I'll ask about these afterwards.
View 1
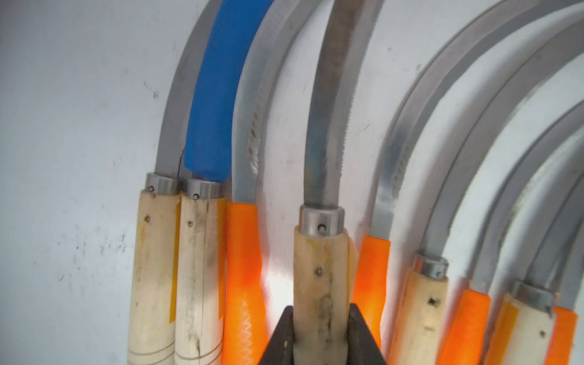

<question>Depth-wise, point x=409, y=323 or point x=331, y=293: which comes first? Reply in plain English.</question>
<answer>Point x=331, y=293.</answer>
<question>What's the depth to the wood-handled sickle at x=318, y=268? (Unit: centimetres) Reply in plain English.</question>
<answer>About 6.8 cm.</answer>
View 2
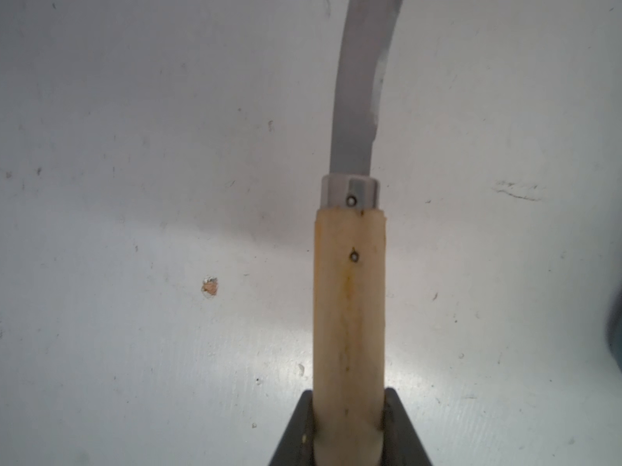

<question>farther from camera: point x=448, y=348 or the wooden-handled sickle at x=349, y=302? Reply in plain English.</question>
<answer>Point x=448, y=348, by depth.</answer>
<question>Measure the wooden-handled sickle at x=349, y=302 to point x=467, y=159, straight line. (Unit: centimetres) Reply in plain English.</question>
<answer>That's roughly 13.8 cm.</answer>
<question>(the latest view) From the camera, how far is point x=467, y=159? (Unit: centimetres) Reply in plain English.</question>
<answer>It's roughly 16.2 cm from the lens.</answer>
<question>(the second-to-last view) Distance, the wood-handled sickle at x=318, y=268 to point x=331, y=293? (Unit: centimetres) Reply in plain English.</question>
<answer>roughly 0.9 cm</answer>
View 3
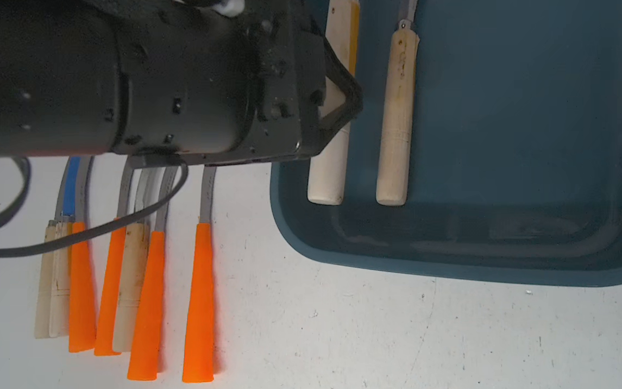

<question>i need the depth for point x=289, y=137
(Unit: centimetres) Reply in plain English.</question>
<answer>Point x=289, y=137 sits about 16.0 cm away.</answer>
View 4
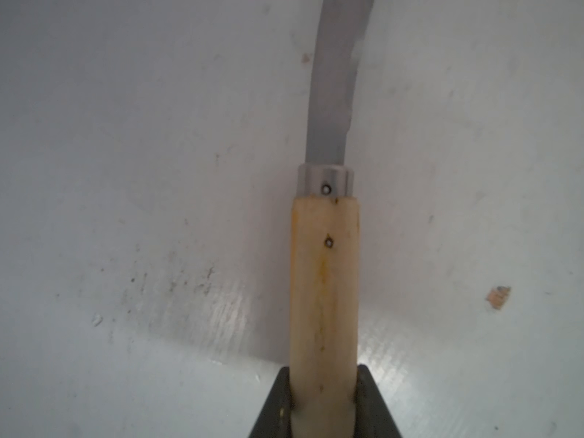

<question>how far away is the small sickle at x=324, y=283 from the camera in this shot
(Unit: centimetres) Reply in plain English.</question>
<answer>About 7.4 cm from the camera.</answer>
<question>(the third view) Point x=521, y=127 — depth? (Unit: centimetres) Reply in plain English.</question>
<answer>Its depth is about 25.8 cm.</answer>
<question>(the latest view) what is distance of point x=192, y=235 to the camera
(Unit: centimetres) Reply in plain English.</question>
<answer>Point x=192, y=235 sits about 9.7 cm away.</answer>
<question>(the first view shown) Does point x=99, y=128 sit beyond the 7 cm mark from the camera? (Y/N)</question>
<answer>Y.</answer>
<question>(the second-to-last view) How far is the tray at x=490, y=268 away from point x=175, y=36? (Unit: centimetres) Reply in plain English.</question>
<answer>That's roughly 18.0 cm.</answer>
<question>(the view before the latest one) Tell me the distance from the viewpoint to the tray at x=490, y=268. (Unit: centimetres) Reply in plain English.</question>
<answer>Looks like 19.4 cm.</answer>
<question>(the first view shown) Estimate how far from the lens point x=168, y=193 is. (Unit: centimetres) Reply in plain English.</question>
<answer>Its depth is about 9.8 cm.</answer>
